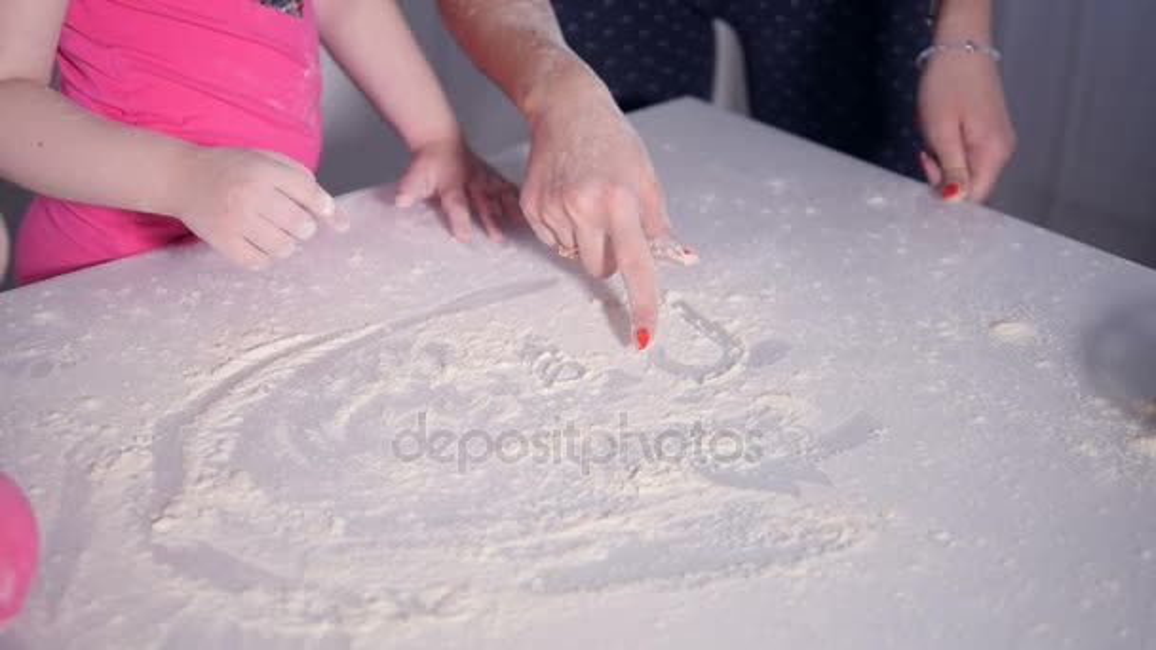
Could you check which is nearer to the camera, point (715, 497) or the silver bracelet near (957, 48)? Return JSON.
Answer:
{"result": "point (715, 497)"}
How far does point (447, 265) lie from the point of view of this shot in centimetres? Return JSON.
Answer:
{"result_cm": 118.3}
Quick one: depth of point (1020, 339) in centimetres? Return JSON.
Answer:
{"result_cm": 108.2}
